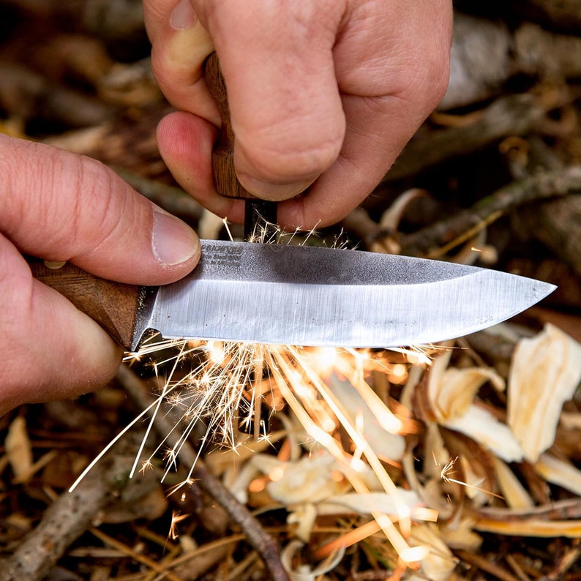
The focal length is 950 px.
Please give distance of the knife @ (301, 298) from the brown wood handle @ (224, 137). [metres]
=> about 0.047m
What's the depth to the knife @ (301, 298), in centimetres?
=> about 24.6cm
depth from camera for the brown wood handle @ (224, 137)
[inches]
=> about 9.8in
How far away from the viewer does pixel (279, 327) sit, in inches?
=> about 9.7in
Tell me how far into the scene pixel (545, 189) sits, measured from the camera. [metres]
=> about 0.331m
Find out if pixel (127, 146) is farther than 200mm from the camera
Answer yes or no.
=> yes
